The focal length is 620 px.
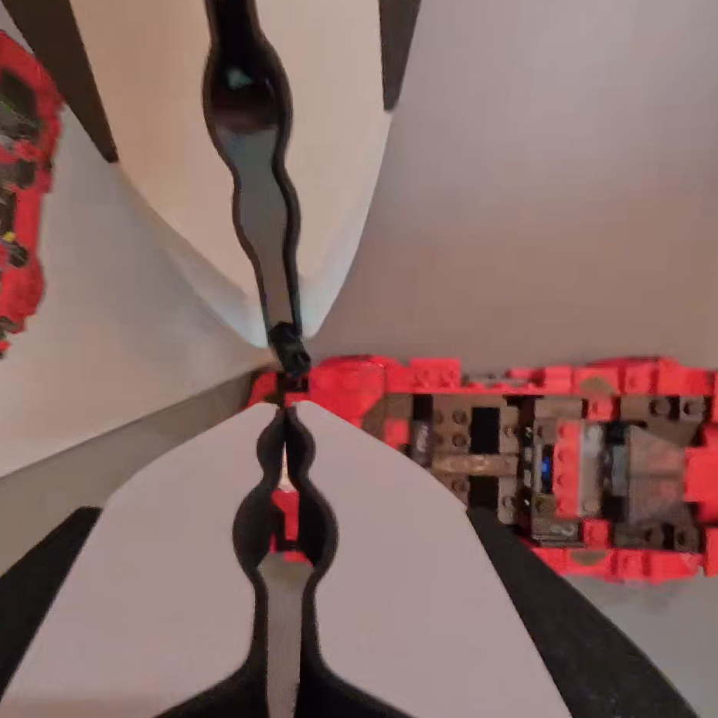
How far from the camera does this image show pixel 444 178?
22.9 centimetres

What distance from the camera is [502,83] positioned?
0.232m

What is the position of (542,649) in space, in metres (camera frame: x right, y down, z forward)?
(0.021, 0.035, 0.071)

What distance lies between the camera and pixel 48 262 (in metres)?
0.219

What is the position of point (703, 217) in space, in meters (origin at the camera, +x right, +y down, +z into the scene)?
(0.113, -0.044, 0.232)

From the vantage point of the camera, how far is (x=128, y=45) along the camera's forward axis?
135 mm

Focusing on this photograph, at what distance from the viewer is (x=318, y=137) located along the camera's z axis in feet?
0.487

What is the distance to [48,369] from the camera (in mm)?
216

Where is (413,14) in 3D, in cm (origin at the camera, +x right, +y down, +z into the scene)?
(1.0, -7.1, 14.7)

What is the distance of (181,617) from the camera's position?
0.071m

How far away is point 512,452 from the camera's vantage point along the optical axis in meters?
0.216

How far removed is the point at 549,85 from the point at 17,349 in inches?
8.07

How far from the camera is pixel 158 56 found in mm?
136
